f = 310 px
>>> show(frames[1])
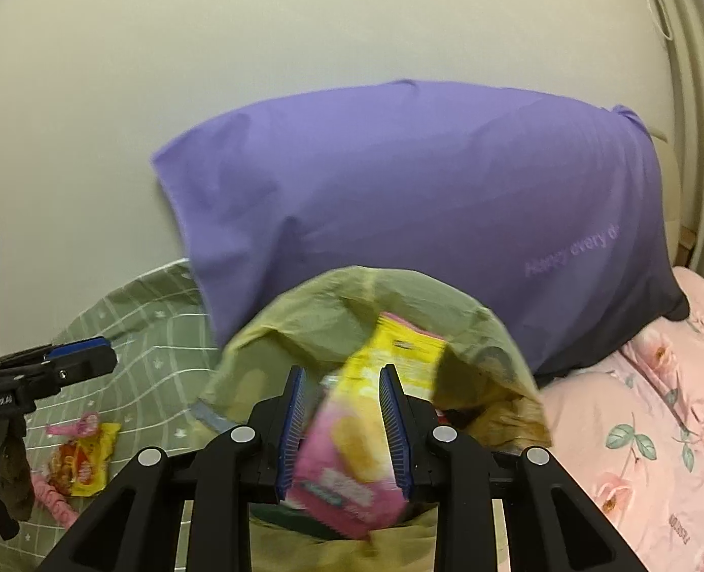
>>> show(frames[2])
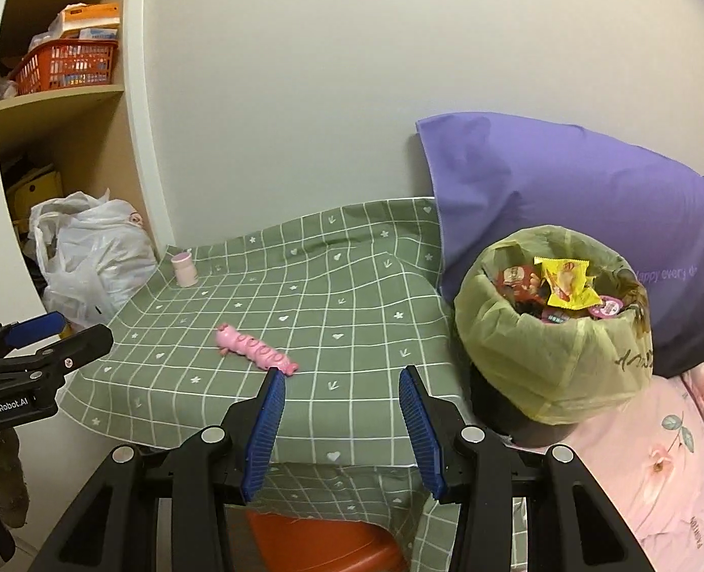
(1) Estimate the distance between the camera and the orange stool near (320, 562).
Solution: around 49.7 centimeters
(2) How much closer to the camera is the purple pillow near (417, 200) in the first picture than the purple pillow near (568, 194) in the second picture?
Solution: 9.7 centimeters
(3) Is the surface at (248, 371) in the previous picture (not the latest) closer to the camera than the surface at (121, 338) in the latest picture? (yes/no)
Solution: yes
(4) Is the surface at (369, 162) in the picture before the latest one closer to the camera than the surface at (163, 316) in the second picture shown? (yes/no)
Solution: yes
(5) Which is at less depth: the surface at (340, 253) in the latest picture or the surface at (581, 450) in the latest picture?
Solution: the surface at (581, 450) in the latest picture
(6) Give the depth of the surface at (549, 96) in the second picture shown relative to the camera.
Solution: around 46.6 centimeters
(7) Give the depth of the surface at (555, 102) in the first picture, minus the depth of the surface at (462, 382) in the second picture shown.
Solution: 5.9 centimeters
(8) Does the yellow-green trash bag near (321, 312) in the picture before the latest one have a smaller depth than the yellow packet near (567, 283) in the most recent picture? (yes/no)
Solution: yes
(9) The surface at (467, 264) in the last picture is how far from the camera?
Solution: around 51.0 centimeters
